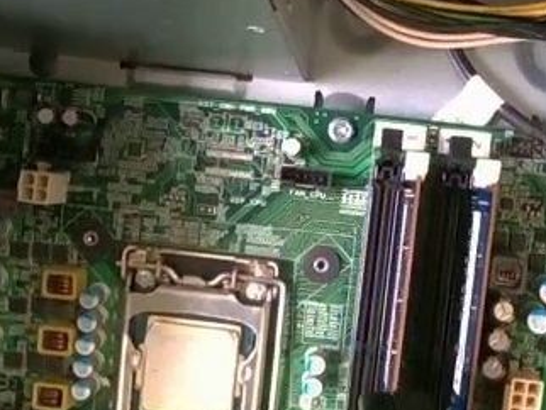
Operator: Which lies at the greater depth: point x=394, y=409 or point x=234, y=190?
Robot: Point x=234, y=190 is deeper.
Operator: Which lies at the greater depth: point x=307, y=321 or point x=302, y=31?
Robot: Point x=307, y=321 is deeper.
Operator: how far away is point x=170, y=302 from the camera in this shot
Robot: Around 0.217 m.
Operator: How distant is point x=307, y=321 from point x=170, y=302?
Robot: ~0.044 m
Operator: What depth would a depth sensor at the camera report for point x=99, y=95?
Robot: I'd say 0.222 m.
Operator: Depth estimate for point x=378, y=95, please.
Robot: About 0.220 m.
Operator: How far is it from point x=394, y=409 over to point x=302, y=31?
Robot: My estimate is 0.101 m.
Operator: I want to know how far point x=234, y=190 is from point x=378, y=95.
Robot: Looks like 0.057 m.
